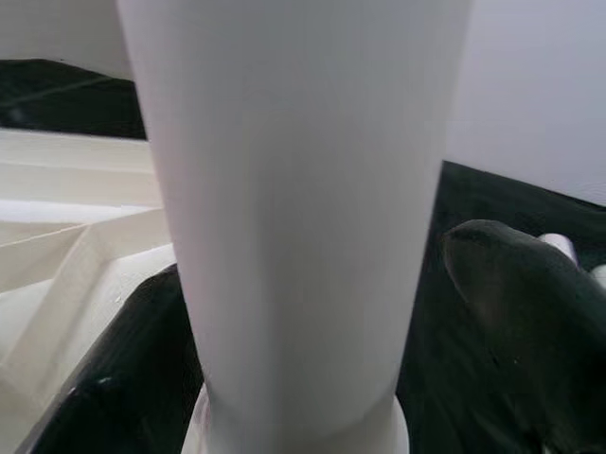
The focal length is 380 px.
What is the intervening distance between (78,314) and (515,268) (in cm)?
25.6

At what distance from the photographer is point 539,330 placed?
0.065 meters

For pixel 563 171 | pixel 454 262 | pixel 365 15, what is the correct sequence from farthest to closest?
pixel 563 171 > pixel 454 262 > pixel 365 15

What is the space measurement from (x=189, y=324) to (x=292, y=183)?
3.8 cm

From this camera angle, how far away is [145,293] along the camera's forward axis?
7.2 cm

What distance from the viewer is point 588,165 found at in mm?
368

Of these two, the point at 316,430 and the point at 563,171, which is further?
the point at 563,171

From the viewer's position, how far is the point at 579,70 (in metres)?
0.347

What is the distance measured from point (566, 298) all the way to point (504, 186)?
1.270 feet

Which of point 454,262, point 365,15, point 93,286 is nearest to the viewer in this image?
point 365,15

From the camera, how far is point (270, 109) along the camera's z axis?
42 mm

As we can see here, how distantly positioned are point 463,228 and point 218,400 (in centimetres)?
7.0

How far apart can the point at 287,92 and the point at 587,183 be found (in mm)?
434

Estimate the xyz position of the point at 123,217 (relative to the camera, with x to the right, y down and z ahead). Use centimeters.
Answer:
(-14.1, -0.4, 29.9)

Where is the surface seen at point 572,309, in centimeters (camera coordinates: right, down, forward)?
(4.3, 1.4, 6.2)

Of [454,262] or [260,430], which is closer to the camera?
[260,430]

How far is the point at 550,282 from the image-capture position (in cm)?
6.6

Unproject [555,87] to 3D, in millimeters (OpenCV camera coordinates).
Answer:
(236, -127, 360)

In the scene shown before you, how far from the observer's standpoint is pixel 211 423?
0.243 ft

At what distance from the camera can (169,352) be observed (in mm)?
65

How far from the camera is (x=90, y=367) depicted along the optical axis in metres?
0.059

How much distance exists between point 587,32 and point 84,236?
44.7 cm

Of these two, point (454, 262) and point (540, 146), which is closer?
point (454, 262)
